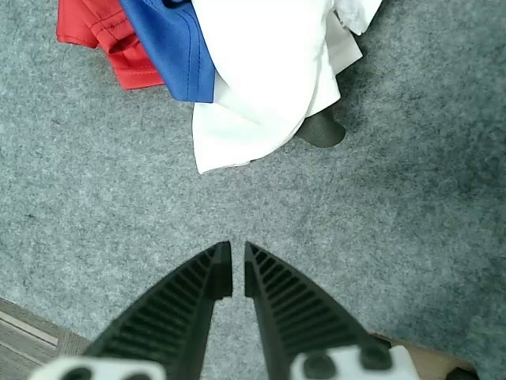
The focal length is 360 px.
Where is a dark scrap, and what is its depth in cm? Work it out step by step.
Location: (320, 131)
Opposite edges: (304, 140), (338, 122)
Span in the image = sqrt((338 - 304)^2 + (140 - 122)^2) = 38 px
Physical span ≈ 2.1 cm
Depth = focal length * physical span / span in the image = 360 * 2.1 / 38 = 19.9 cm
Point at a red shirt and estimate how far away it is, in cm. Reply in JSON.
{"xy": [107, 36], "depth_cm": 23.0}
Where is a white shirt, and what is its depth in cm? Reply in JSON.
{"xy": [269, 72], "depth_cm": 17.8}
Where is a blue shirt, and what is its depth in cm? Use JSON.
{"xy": [170, 48], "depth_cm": 21.0}
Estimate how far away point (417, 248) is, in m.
0.225
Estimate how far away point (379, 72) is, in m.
0.228
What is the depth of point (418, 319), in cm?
22.5
